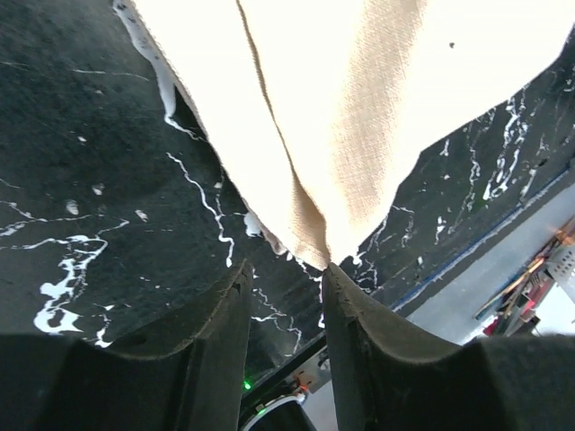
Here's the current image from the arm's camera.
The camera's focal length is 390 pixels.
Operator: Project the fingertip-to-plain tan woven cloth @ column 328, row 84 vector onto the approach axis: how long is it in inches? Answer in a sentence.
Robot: In the gripper's forward direction, the gap from the tips to the plain tan woven cloth measures 2.9 inches.
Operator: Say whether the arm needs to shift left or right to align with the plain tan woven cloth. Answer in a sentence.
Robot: The lateral correction needed for the plain tan woven cloth is to the right.
